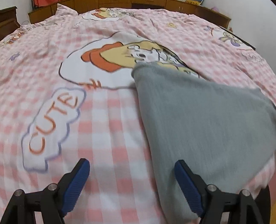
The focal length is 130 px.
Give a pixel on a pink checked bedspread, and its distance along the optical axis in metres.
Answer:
[104, 129], 0.144 metres

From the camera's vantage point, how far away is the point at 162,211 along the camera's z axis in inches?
4.21

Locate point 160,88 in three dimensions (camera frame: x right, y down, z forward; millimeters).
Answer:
(26, -29, 156)

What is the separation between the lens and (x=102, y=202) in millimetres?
108

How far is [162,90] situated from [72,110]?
0.376ft

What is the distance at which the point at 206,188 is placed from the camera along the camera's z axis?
0.067 m

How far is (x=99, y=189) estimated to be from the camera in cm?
11.5

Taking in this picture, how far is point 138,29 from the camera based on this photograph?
38.3 cm

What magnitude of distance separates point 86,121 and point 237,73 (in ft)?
1.440

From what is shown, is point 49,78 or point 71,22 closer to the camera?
point 49,78

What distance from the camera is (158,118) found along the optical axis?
141 millimetres

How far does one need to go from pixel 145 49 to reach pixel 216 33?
0.556 m

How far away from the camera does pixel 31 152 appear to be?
0.113m

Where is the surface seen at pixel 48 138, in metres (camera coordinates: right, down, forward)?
(-0.106, 0.030, 0.126)

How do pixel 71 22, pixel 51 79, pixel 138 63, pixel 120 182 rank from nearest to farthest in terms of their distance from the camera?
pixel 120 182 → pixel 138 63 → pixel 51 79 → pixel 71 22

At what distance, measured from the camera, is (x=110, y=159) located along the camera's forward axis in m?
0.128

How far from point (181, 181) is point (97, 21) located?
62.7cm

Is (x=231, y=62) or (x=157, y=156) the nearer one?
(x=157, y=156)
